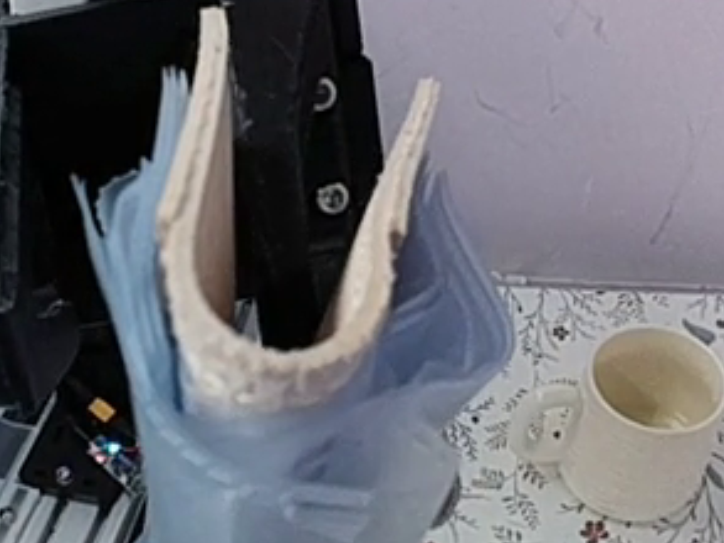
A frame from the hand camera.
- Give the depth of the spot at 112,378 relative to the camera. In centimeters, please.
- 55.5cm.
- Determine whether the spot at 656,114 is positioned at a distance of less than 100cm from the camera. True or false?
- True.
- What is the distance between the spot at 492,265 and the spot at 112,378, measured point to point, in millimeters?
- 359mm.
